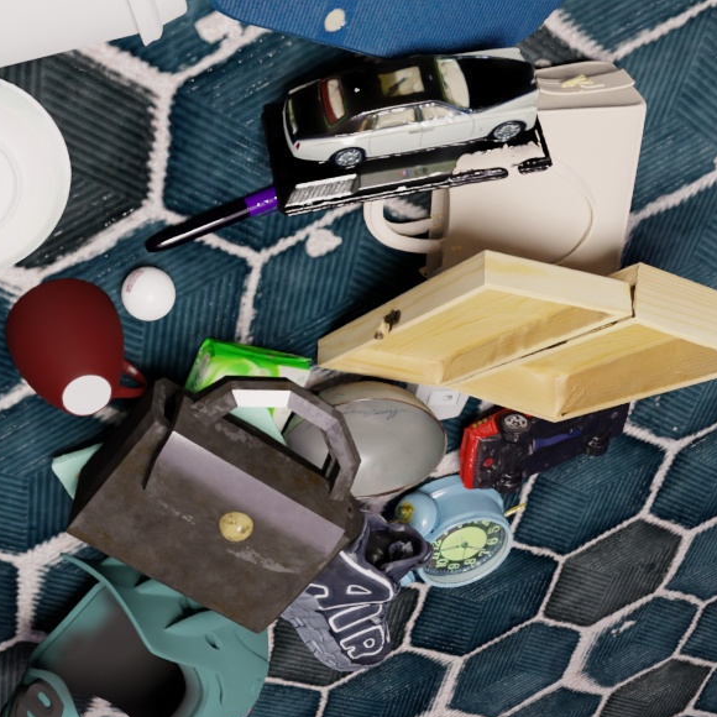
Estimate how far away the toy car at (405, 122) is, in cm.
76.6
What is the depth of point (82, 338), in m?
0.801
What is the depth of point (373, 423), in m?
0.962
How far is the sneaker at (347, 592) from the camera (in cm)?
106.6
